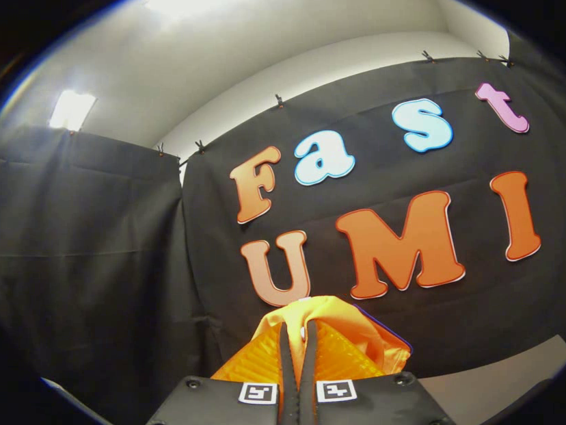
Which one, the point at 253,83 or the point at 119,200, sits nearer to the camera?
the point at 119,200

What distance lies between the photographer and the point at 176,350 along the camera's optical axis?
0.718 m

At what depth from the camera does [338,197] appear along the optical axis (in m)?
0.762

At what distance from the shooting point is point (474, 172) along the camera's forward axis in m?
0.509

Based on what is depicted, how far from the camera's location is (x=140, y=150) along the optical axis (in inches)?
39.68

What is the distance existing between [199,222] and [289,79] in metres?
1.519

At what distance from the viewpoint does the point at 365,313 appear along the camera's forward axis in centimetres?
63.8

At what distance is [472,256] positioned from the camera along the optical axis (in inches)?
19.04

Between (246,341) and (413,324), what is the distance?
751 millimetres

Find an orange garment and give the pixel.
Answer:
(333, 322)

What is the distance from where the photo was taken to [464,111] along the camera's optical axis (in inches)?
20.94

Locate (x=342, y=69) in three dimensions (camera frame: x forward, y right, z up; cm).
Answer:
(135.0, 42.2, 128.6)

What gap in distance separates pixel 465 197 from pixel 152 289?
123.7cm

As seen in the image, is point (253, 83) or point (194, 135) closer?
point (253, 83)

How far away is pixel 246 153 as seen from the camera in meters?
1.073

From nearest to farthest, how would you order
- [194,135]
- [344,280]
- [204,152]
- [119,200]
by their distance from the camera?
[344,280] < [119,200] < [204,152] < [194,135]

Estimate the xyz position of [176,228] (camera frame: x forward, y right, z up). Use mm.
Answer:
(1045, -544, -80)

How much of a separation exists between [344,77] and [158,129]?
7.895 ft
